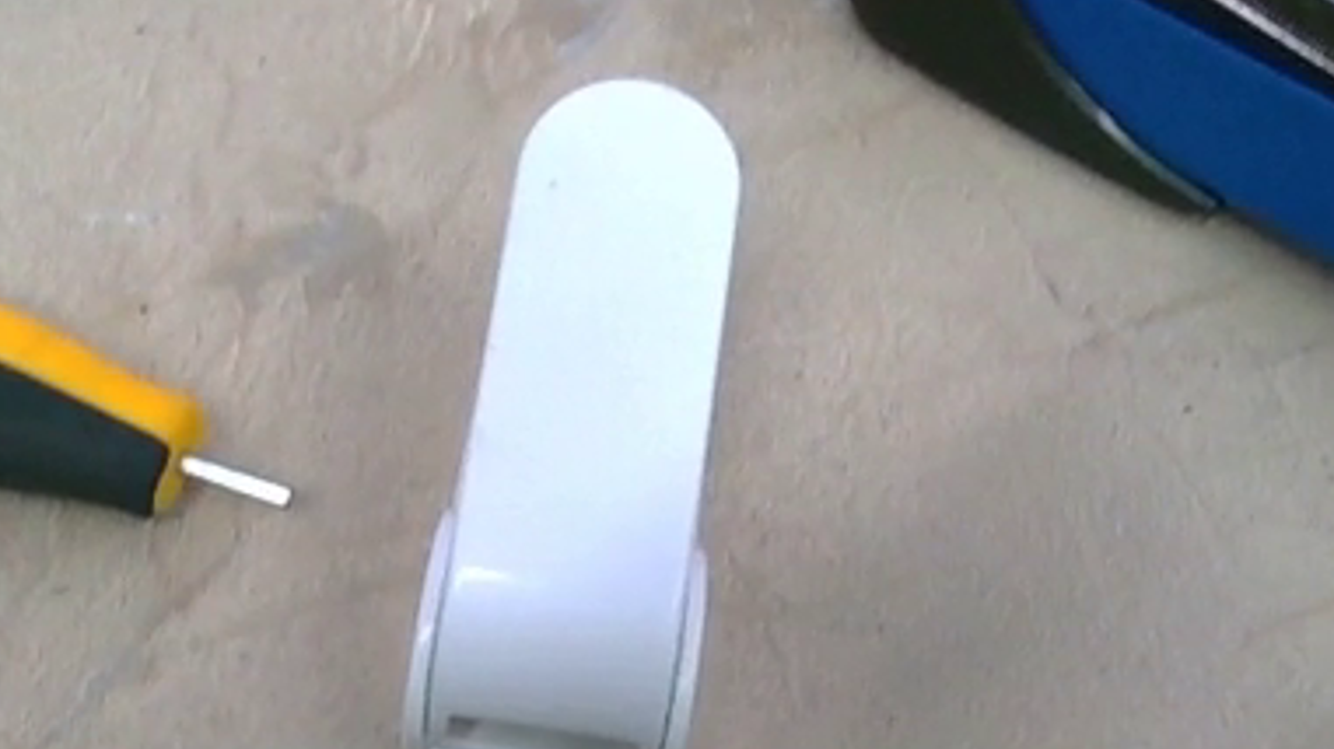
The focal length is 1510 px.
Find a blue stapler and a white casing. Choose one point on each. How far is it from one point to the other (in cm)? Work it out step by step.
Blue stapler: at (1160, 47), depth ≈ 18.8 cm
White casing: at (551, 691), depth ≈ 13.8 cm
Difference across the image ≈ 10.9 cm
Depth difference = 18.8 - 13.8 = 5.0 cm
Straight-line distance = sqrt(difference across the image^2 + depth difference^2) = sqrt(10.9^2 + 5.0^2) = 12.0 cm
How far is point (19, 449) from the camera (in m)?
0.164
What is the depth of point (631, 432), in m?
0.138
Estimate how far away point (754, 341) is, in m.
0.190
